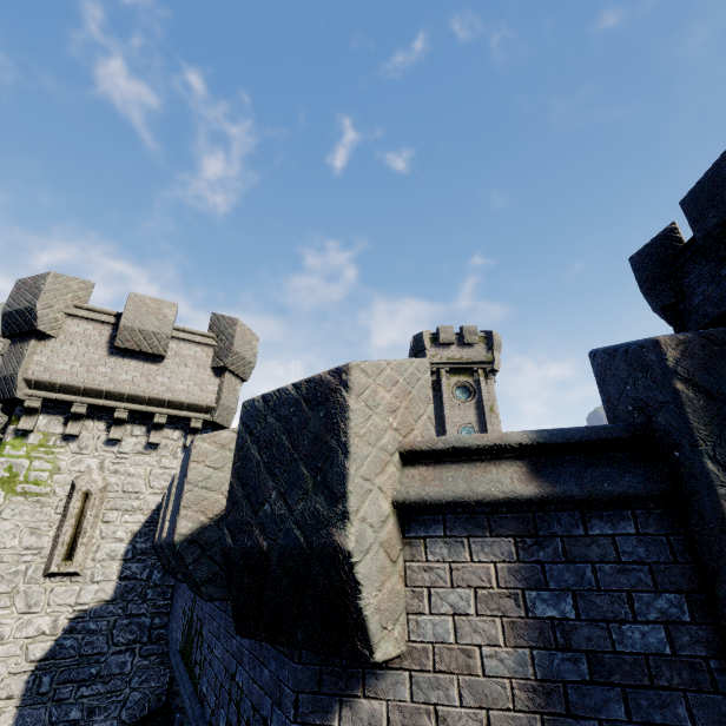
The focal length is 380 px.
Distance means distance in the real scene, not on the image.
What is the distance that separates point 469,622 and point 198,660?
488 centimetres

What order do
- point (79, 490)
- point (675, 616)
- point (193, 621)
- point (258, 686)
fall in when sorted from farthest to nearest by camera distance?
point (79, 490) > point (193, 621) > point (258, 686) > point (675, 616)

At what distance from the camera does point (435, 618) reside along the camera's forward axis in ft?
7.83

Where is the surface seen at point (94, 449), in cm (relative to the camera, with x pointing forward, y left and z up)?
(1053, 744, -243)

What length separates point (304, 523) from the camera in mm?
2490

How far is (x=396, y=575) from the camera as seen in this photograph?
247 centimetres

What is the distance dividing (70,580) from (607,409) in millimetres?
12115

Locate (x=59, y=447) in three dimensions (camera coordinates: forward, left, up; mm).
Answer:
(10192, 8135, -2283)

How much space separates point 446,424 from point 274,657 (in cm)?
2941

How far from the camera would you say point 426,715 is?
219 cm

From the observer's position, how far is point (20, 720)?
8.03 m

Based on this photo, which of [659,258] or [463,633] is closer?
[463,633]

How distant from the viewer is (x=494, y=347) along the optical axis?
3384 cm

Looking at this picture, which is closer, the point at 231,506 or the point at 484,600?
the point at 484,600

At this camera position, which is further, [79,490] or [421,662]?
[79,490]

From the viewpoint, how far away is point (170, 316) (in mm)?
11977

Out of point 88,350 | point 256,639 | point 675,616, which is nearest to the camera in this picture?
point 675,616

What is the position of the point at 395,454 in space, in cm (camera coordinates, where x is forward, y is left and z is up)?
(286, -25, -70)

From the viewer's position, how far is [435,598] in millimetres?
2433

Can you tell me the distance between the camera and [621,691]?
201cm

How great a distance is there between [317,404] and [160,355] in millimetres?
10601

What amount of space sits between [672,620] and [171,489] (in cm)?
744

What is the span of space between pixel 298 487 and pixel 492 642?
1.53m
